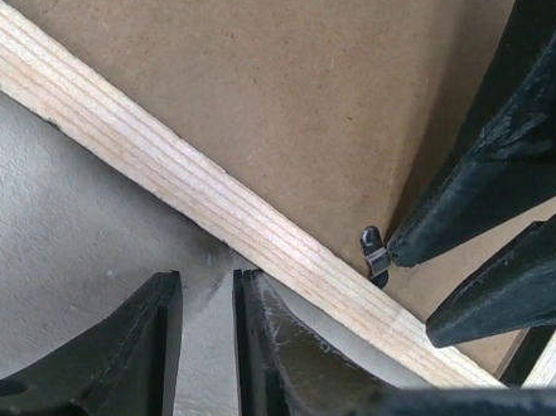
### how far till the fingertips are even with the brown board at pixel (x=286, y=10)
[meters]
0.046 meters

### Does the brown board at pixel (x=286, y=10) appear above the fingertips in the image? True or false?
True

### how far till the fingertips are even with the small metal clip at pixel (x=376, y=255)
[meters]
0.018 meters

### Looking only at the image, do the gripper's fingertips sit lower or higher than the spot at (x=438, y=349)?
Higher

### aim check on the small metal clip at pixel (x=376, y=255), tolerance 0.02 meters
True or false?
False

